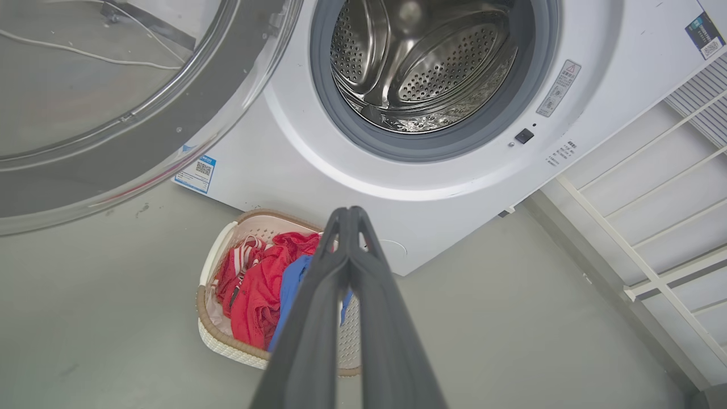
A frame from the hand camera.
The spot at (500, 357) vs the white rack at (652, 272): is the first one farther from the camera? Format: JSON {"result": false}
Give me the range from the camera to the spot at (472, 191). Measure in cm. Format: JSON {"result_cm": 53.0}
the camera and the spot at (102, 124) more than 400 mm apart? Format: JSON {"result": false}
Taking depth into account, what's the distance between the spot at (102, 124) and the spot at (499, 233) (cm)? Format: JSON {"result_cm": 137.8}
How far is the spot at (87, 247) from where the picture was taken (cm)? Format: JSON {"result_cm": 46.3}
